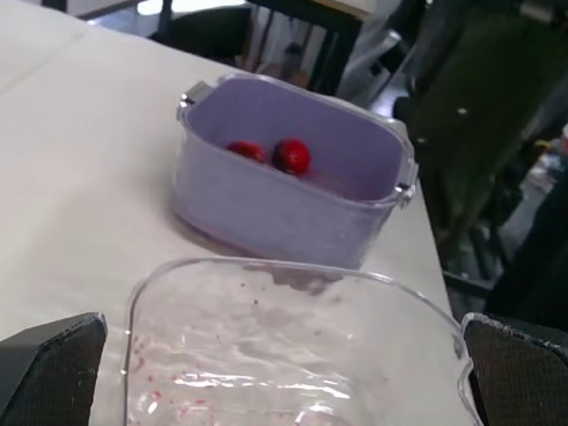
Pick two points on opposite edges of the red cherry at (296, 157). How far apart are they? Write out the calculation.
Real span ≈ 3.0 cm
Endpoints: (273, 157), (310, 157)
Span in pixels = 310 − 273 = 37 px
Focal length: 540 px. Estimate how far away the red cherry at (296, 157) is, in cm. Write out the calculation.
Depth = focal length × real span / span in pixels = 540 × 3.0 / 37 = 43.8 cm
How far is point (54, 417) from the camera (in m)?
0.07
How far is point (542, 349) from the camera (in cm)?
7.7
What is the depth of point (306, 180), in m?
0.43
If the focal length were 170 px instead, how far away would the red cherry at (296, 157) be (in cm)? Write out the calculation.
Depth = focal length × real span / span in pixels = 170 × 3.0 / 37 = 13.8 cm
